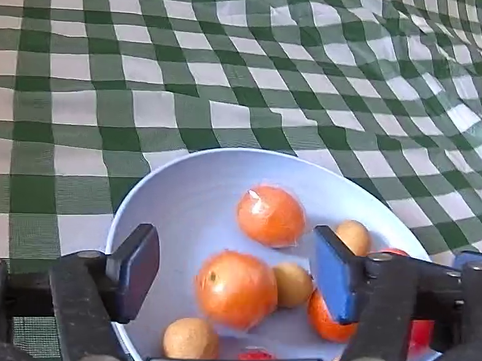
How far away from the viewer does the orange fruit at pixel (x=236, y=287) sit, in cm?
Around 20.2 centimeters.

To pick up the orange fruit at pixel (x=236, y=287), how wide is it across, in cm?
4.1 centimeters wide.

